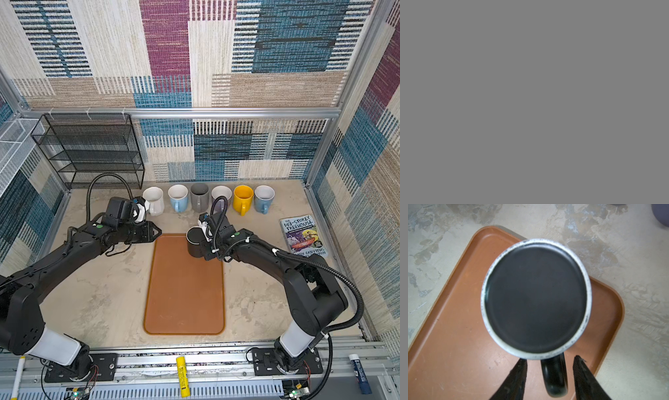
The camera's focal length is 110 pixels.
Prompt: left or right for the brown tray located at (446, 357)
Response: left

Prompt: How far are you from the black mug located at (536, 299)? Measure from the fingertips. (Unit: centimetres)
Response: 5.5

Prompt: How far is the brown tray located at (446, 357) in front of your fingers, counting only the direction they point? (Unit: centimetres)
Response: 6.6

